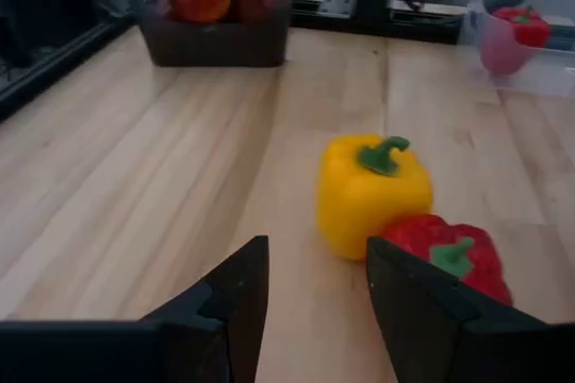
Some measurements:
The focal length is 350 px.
The left-right offset of the yellow pepper at x=375, y=181 with respect to the end effector is 0.039 m to the right.
Pointing the fingers straight at the red pepper at x=507, y=46 calls for a shift of 0.232 m to the right and 0.082 m up.
The stem at x=375, y=159 lies roughly 0.117 m from the fingertips.
Moving straight along its axis, the tool tip reaches the level of the yellow pepper at x=375, y=181 after 0.095 m.
